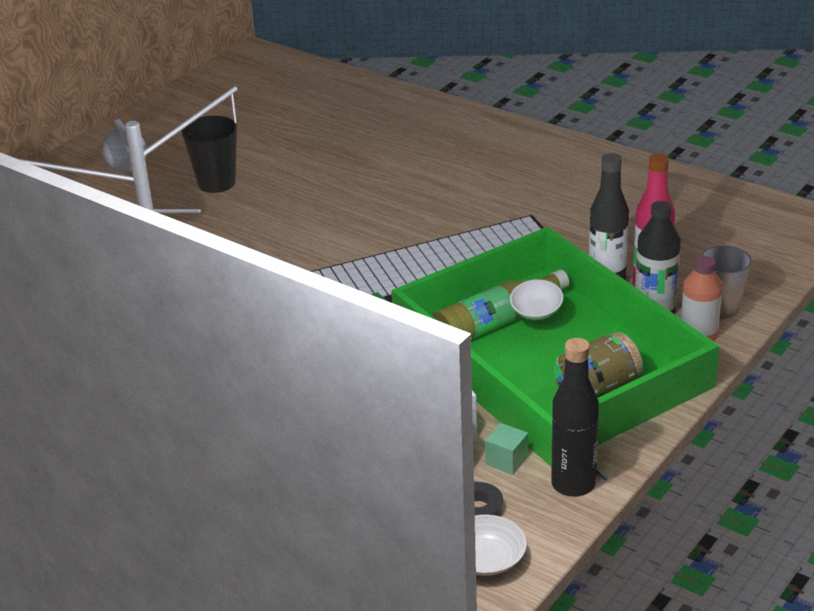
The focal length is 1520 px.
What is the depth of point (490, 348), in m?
2.306
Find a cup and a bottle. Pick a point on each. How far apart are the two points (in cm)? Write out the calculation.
Cup: at (730, 275), depth ~ 228.8 cm
Bottle: at (703, 297), depth ~ 224.6 cm
Offset in the image plane ~ 6.0 cm
Depth offset = 228.8 - 224.6 = 4.2 cm
Total distance = sqrt(offset in the image plane**2 + depth offset**2) = sqrt(6.0**2 + 4.2**2) = 7.3 cm
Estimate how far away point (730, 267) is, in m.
2.359
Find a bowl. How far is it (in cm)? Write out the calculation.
Location: (536, 299)
Opposite edges: (509, 299), (562, 299)
Span in pixels = 562 - 509 = 53 px
Physical span ~ 8.0 cm
Distance = focal length * physical span / span in pixels = 1520 * 8.0 / 53 = 229.4 cm
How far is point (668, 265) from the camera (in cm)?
228.8
